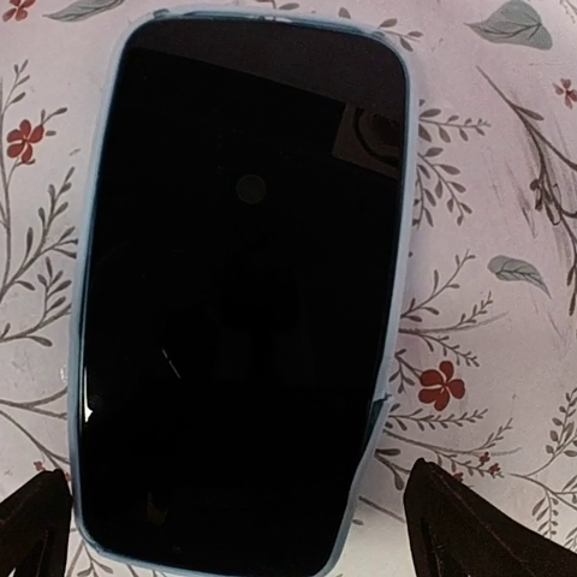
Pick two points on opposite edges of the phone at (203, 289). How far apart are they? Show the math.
Actual size ≈ 7.7 cm
Opposite edges: (81, 273), (398, 315)
Size in pixels = √((398 - 81)² + (315 - 273)²) = 320 px
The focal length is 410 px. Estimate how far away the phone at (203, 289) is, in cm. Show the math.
Distance from the camera = focal length × actual size / size in pixels = 410 × 7.7 / 320 = 9.9 cm
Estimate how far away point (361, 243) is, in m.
0.090
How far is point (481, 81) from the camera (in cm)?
9.2
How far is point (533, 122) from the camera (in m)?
0.092
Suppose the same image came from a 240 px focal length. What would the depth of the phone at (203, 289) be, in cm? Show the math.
Distance from the camera = focal length × actual size / size in pixels = 240 × 7.7 / 320 = 5.8 cm
